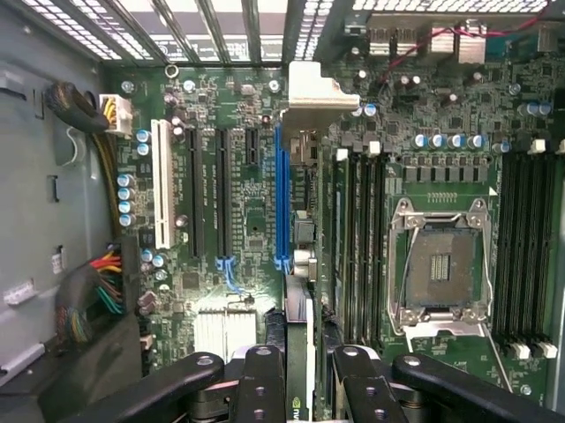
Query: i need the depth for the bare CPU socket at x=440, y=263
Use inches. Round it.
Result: Approximately 10 in.
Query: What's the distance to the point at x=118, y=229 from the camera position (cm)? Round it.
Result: I'd say 24 cm.
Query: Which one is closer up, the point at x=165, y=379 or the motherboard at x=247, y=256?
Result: Closer: the point at x=165, y=379
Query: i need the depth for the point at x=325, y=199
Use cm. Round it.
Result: The point at x=325, y=199 sits about 25 cm away.
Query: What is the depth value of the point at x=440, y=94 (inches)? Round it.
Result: Somewhere near 9 in.
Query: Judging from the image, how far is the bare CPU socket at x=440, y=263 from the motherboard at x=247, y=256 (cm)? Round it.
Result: Estimated: 14 cm.
